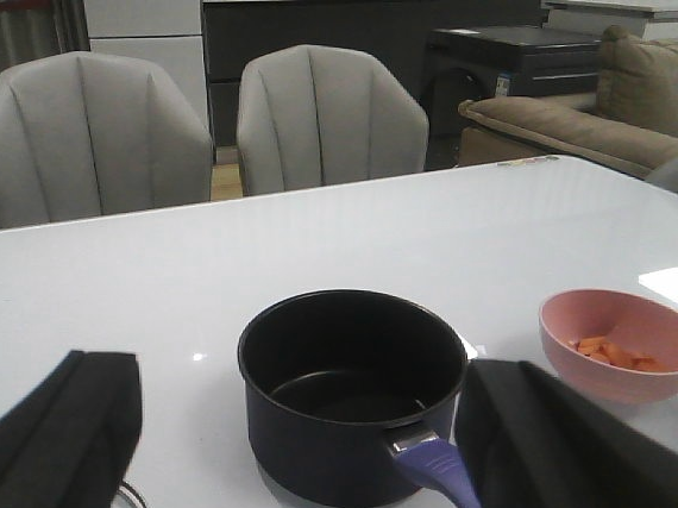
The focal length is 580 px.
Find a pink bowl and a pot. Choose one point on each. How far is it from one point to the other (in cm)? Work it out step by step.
Pink bowl: pixel (634, 321), depth: about 55.7 cm
Pot: pixel (353, 371), depth: about 52.9 cm
Difference across the image: about 27.1 cm
Depth difference = 55.7 - 52.9 = 2.8 cm
Straight-line distance = sqrt(difference across the image^2 + depth difference^2) = sqrt(27.1^2 + 2.8^2) = 27.2 cm
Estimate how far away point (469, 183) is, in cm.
100.9
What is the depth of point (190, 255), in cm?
76.9
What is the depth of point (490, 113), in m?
1.864
